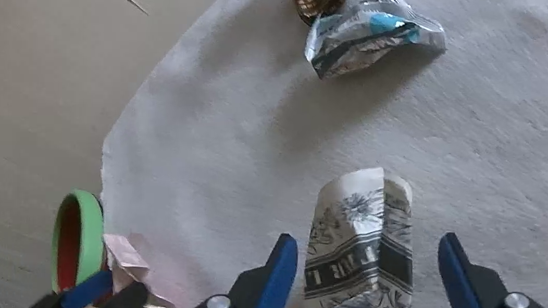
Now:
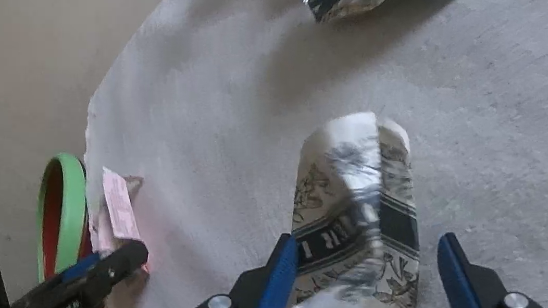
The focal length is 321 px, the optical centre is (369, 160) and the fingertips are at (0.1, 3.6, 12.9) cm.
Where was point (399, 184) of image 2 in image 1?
[400, 229]
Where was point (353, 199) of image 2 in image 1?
[358, 242]
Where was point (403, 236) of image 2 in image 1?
[399, 273]
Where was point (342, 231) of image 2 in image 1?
[347, 265]
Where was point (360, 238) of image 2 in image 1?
[361, 274]
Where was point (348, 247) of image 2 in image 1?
[351, 279]
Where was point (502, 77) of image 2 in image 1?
[484, 125]
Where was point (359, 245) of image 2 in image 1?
[360, 279]
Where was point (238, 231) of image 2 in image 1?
[253, 259]
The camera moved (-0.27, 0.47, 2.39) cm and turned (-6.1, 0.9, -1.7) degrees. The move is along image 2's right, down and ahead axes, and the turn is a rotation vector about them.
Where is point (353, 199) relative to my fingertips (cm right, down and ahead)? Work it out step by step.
Same point in image 1: (358, 242)
Lens distortion: small
Without the rotation = (358, 242) rotated by (6.1, -0.9, 1.7) degrees = (351, 206)
Parallax in y = 206 - 199 = 7 px, too small to triangulate
Depth ≈ 11.4 cm
Right of the camera = (x - centre x) · depth / focal length = (353 - 369) · 11.4 / 321 = -0.6 cm
Down from the camera = (y - centre y) · depth / focal length = (199 - 160) · 11.4 / 321 = 1.4 cm
Offset = (right, down, depth) - fingertips = (-0.6, 1.4, 11.4) - (0.1, 3.6, 12.9) = (-0.7, -2.2, -1.5) cm
Between the fingers? no
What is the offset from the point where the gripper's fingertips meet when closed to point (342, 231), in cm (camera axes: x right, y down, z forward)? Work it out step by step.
Same point in image 1: (347, 265)
Lens distortion: small
Without the rotation = (347, 265) rotated by (6.1, -0.9, 1.7) degrees = (340, 228)
Parallax in y = 228 - 231 = -3 px, too small to triangulate
Depth ≈ 11.4 cm
Right of the camera = (x - centre x) · depth / focal length = (342 - 369) · 11.4 / 321 = -1.0 cm
Down from the camera = (y - centre y) · depth / focal length = (231 - 160) · 11.4 / 321 = 2.5 cm
Offset = (right, down, depth) - fingertips = (-1.0, 2.5, 11.4) - (0.1, 3.6, 12.9) = (-1.1, -1.1, -1.5) cm
Between the fingers? maybe
